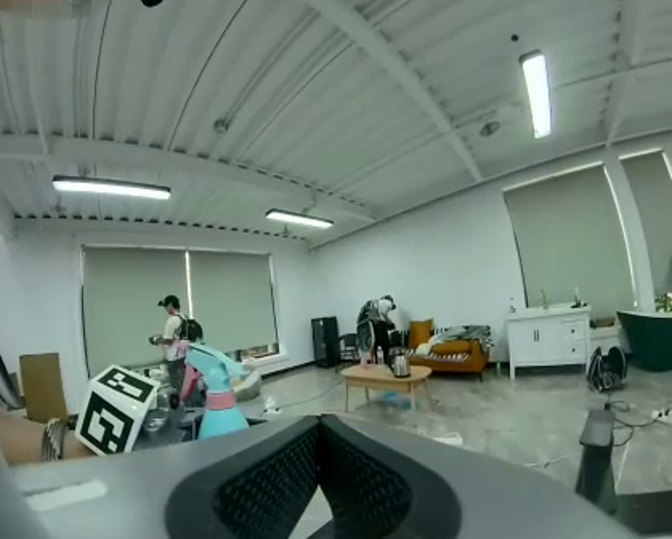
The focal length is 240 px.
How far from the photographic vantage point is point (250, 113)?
1934mm

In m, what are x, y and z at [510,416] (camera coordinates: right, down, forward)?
(1.623, 1.280, 1.707)

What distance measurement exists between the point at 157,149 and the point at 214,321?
10.252ft

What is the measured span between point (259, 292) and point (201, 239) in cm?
157.4

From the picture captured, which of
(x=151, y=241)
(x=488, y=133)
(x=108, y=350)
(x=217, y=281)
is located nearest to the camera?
(x=488, y=133)

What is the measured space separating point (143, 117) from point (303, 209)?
2.82 m

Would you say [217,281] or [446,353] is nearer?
[446,353]

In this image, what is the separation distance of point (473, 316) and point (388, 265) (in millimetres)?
1760

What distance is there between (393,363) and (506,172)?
10.059 ft

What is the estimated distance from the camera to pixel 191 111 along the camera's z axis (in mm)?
1724

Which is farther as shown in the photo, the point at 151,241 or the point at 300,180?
the point at 151,241

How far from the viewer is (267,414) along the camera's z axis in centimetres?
255.7

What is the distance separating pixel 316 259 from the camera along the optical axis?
5.83 m

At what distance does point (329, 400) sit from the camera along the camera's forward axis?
2872 mm

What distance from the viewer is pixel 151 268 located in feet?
11.71

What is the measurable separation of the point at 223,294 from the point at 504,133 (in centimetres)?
507.5

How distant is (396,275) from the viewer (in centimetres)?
441.7

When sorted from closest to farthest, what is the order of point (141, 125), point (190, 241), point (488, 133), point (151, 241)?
point (141, 125), point (488, 133), point (151, 241), point (190, 241)

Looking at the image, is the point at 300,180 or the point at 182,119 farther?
the point at 300,180

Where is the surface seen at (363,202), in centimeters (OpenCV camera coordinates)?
(47.1, -115.1, 416.7)

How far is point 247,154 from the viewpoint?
8.199 feet

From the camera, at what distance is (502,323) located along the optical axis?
3174 mm

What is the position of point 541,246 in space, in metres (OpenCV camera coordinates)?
(2.940, -0.410, 2.950)
